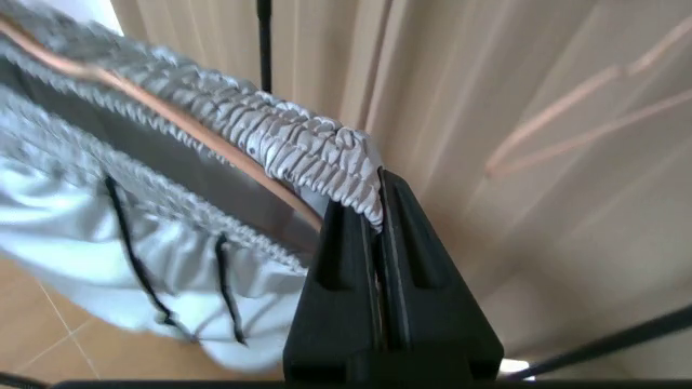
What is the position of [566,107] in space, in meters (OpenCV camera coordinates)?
(0.360, -0.142, 0.563)

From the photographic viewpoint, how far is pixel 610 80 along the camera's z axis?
500 mm

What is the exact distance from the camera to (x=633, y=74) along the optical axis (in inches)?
18.85

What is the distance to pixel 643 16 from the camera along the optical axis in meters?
0.43

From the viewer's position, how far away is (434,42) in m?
0.62

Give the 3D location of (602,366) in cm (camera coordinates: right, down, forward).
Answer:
(58.3, 38.4, 77.9)

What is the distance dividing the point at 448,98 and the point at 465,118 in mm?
51

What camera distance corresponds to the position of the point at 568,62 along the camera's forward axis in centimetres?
51.8

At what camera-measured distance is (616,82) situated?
49.6cm

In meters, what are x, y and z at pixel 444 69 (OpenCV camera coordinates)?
(0.188, -0.232, 0.647)

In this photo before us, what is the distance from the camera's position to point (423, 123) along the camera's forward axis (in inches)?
29.72

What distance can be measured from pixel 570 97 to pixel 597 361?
608mm

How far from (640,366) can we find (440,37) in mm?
766

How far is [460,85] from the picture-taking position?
651 millimetres

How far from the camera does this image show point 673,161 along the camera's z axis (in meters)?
0.51
